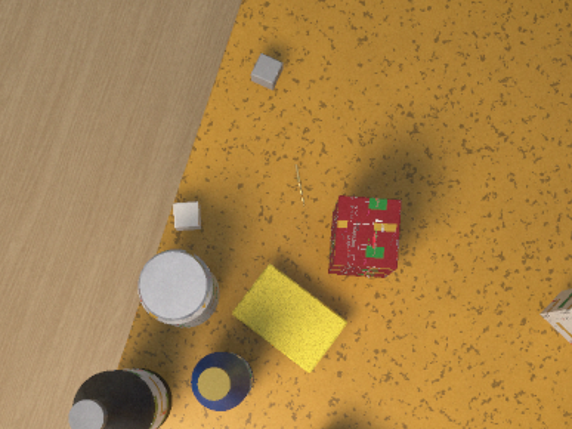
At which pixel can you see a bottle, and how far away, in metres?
(120, 407), 0.825 metres

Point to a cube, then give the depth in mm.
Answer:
[266, 71], 1086 mm

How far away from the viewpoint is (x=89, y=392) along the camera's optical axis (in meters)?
0.838

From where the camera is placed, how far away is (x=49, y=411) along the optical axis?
178.4cm

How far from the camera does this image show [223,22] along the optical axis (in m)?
1.911

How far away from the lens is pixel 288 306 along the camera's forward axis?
40.89 inches

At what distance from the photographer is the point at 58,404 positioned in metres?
1.786

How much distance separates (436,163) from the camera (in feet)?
3.610

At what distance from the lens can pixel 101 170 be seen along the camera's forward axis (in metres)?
1.860

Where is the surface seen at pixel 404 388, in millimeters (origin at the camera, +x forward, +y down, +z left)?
(1059, 201, -137)

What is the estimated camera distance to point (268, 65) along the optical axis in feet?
3.568

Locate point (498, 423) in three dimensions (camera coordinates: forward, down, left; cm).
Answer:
(105.3, 24.1, -24.4)
